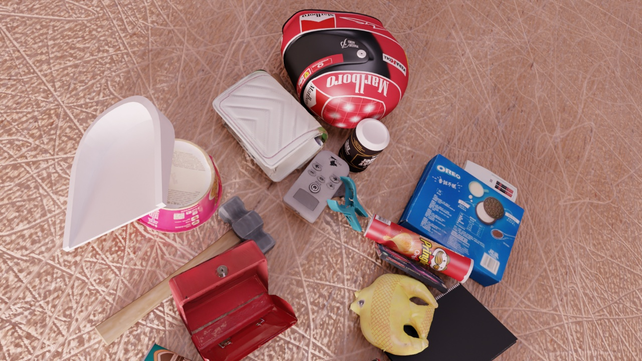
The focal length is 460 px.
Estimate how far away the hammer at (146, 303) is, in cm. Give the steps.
Opposite edges: (95, 328), (263, 229)
Actual span across the view ≈ 33.8 cm
Apparent span = √((263 - 95)² + (328 - 229)²) = 195 px
Depth = focal length · actual span / apparent span = 460 · 33.8 / 195 = 79.7 cm
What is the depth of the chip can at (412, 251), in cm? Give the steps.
Opposite edges: (367, 223), (471, 273)
Actual span across the view ≈ 22.9 cm
Apparent span = √((471 - 367)² + (273 - 223)²) = 115 px
Depth = focal length · actual span / apparent span = 460 · 22.9 / 115 = 91.6 cm
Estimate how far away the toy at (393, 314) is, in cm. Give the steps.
Opposite edges: (349, 306), (437, 306)
Actual span across the view ≈ 16.3 cm
Apparent span = 437 - 349 = 88 px
Depth = focal length · actual span / apparent span = 460 · 16.3 / 88 = 85.2 cm
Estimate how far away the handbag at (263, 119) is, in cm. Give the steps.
Opposite edges: (235, 83), (305, 163)
Actual span across the view ≈ 21.0 cm
Apparent span = √((305 - 235)² + (163 - 83)²) = 106 px
Depth = focal length · actual span / apparent span = 460 · 21.0 / 106 = 91.1 cm
